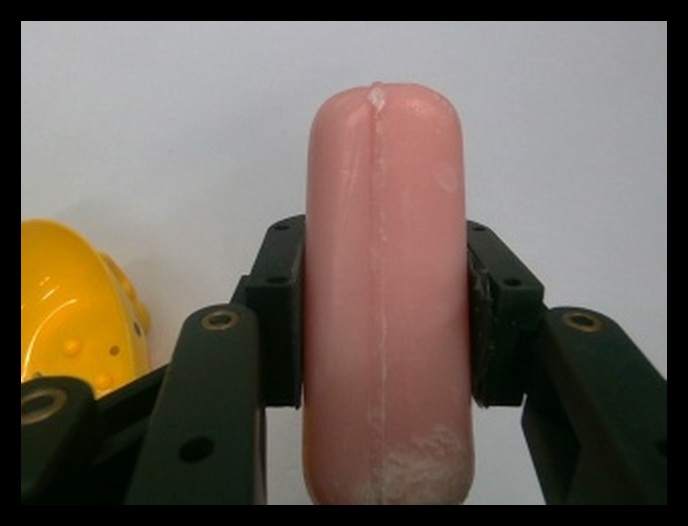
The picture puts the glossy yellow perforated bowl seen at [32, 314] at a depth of 18.4cm.
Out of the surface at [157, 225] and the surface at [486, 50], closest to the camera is the surface at [157, 225].
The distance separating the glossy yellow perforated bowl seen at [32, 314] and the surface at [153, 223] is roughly 7.2cm.
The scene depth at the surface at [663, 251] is 24.5cm.
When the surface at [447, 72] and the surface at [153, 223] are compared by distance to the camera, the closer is the surface at [153, 223].
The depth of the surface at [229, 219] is 23.8cm.
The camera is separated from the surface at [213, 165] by 24.8cm.
